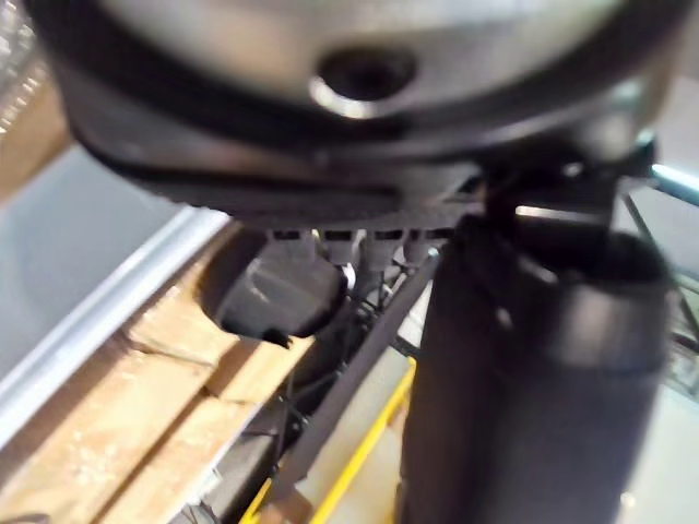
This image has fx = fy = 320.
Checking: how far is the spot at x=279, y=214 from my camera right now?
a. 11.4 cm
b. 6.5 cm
b

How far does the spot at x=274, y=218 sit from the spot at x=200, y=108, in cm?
2.5 cm.

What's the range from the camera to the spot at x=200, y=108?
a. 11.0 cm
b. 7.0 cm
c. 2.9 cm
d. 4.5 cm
d

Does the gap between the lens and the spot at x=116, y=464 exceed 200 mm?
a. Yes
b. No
a

